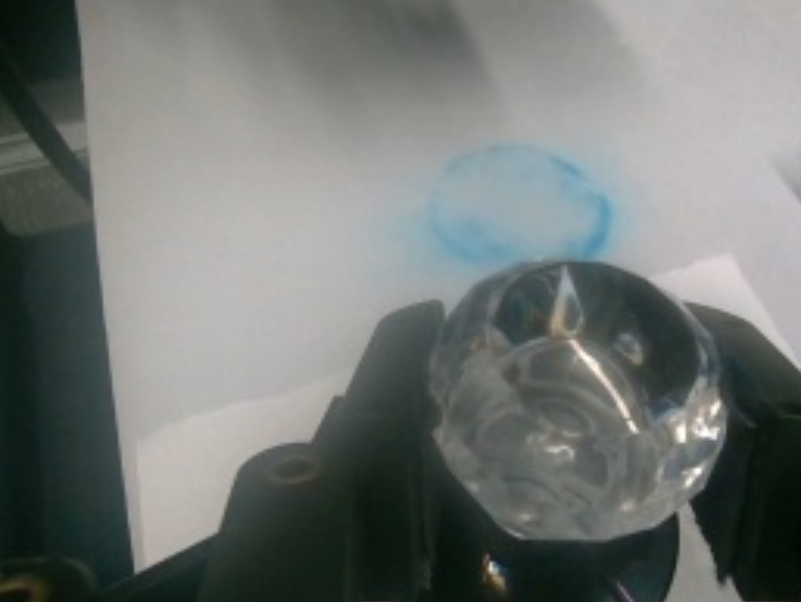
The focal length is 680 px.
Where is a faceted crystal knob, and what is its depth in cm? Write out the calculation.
Pixel: (575, 363)
Edge pixels: (437, 400), (718, 400)
Apparent span = 718 − 437 = 281 px
Actual span ≈ 3.5 cm
Distance from the camera = focal length × actual span ÷ apparent span = 680 × 3.5 ÷ 281 = 8.5 cm
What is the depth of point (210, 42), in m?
0.217
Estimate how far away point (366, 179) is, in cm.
18.7
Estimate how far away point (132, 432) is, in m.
0.145
